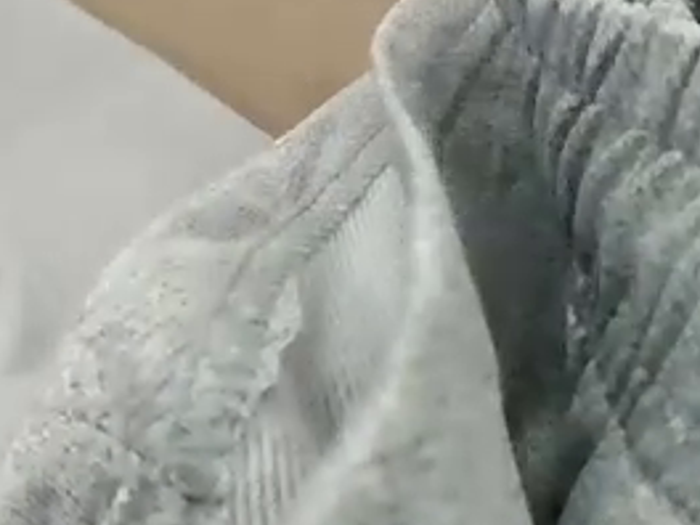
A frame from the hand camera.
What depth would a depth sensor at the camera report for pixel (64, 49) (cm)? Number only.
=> 40
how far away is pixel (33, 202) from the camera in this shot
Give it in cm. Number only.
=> 36
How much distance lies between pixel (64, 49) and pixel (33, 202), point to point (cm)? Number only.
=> 8
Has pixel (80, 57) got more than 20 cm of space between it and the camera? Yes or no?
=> Yes.
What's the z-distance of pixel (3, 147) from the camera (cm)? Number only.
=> 37
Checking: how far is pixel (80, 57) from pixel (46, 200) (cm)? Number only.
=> 8
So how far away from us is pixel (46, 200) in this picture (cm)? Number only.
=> 36
